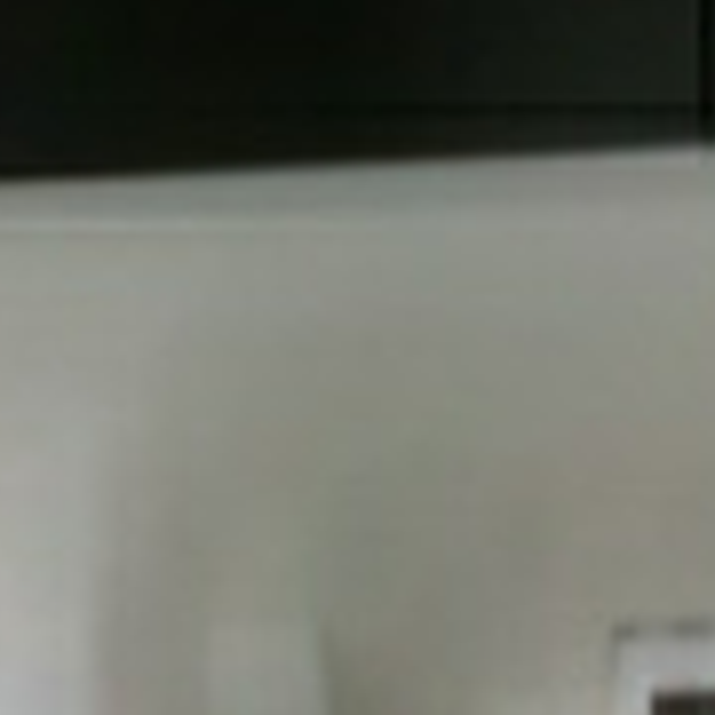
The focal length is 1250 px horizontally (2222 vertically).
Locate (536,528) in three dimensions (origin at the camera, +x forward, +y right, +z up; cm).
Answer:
(8.5, 1.2, -0.6)

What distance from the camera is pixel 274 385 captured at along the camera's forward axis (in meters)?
0.082

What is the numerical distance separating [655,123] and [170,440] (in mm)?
110

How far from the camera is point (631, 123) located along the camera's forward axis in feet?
0.573

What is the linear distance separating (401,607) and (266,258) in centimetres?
1.6

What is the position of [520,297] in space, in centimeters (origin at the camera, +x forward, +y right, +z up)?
(8.4, 1.1, 0.2)

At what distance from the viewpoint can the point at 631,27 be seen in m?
0.173

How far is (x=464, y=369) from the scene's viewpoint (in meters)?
0.084

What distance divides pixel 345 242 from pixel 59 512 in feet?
0.069

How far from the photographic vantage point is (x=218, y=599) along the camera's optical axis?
0.271 feet

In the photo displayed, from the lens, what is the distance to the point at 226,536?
0.270ft

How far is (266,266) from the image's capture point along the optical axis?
0.081m

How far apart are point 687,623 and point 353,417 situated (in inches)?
0.93

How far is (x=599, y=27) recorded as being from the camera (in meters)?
0.172

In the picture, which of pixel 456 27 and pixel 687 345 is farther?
pixel 456 27

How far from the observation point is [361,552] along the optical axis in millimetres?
84

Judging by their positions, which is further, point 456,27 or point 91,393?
point 456,27

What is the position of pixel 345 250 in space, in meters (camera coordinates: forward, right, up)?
(0.082, -0.001, 0.004)

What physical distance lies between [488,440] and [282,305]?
0.015 m
